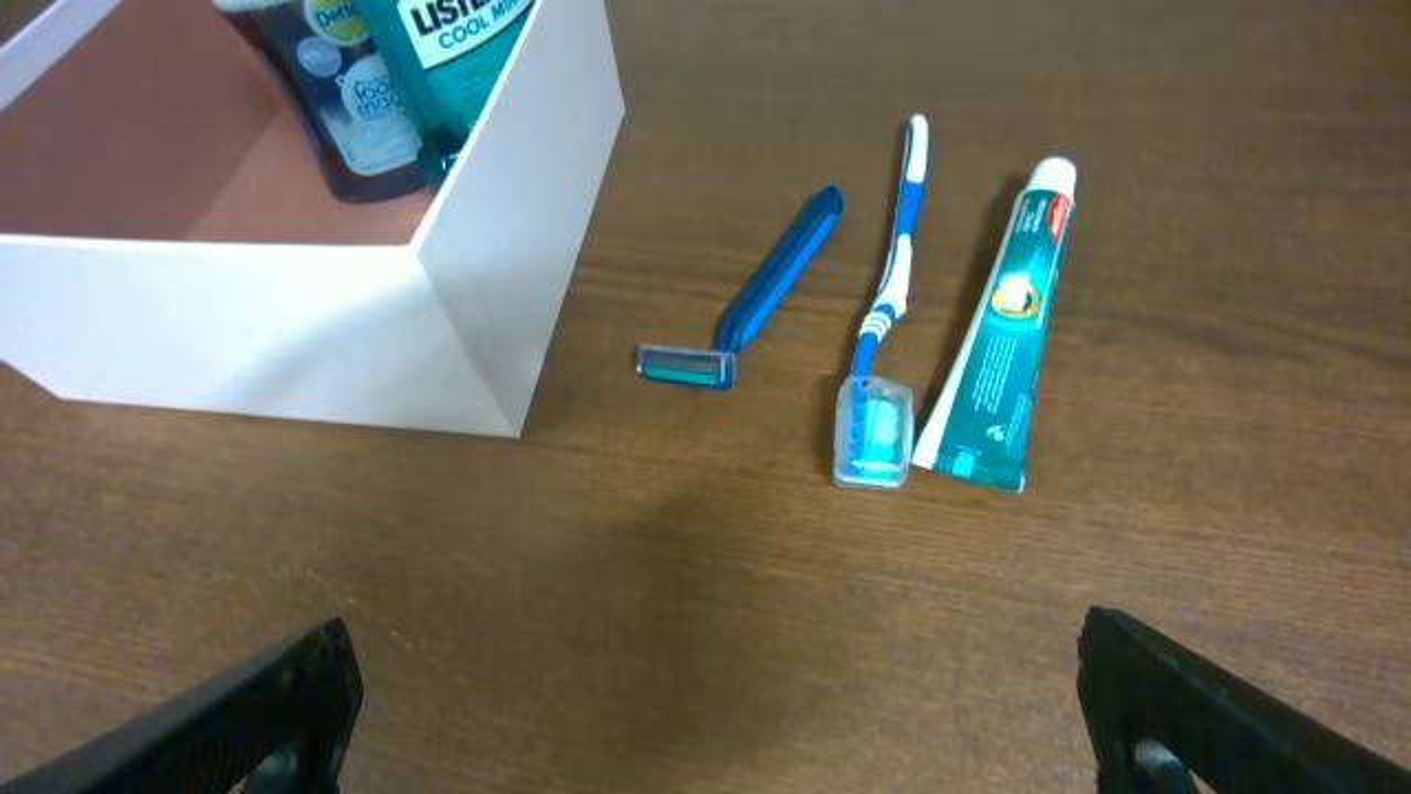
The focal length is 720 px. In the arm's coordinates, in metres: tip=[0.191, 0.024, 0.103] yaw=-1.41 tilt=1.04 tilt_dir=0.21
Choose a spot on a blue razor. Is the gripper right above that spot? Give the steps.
Blue razor: at (669, 365)
Spot straight below the gripper: (730, 773)
Error right in the image ≈ -0.021 m
Error up in the image ≈ 0.133 m
Image right, in the arm's axes = (cos(yaw), sin(yaw)) = (cos(-1.41), sin(-1.41)) = (0.160, -0.987)
Image up, in the arm's axes = (-sin(yaw), cos(yaw)) = (0.987, 0.160)
Move = error right × image right + error up × image up = -0.021 × (0.160, -0.987) + 0.133 × (0.987, 0.160) = (0.128, 0.042) m
Goal = tip + move = (0.191, 0.024) + (0.128, 0.042) = (0.319, 0.066) m
Length of the move = √(0.128² + 0.042²) = 0.135 m
Lined up (within 0.02 m)? 0.135 ≥ 0.02, so no
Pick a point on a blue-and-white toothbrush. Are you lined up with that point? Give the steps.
Blue-and-white toothbrush: at (869, 440)
Spot straight below the gripper: (730, 773)
Error right in the image ≈ 0.046 m
Error up in the image ≈ 0.095 m
Image right, in the arm's axes = (cos(yaw), sin(yaw)) = (cos(-1.41), sin(-1.41)) = (0.160, -0.987)
Image up, in the arm's axes = (-sin(yaw), cos(yaw)) = (0.987, 0.160)
Move = error right × image right + error up × image up = 0.046 × (0.160, -0.987) + 0.095 × (0.987, 0.160) = (0.101, -0.030) m
Goal = tip + move = (0.191, 0.024) + (0.101, -0.030) = (0.292, -0.006) m
Length of the move = √(0.101² + (-0.030)²) = 0.105 m
Lined up (within 0.02 m)? 0.105 ≥ 0.02, so no
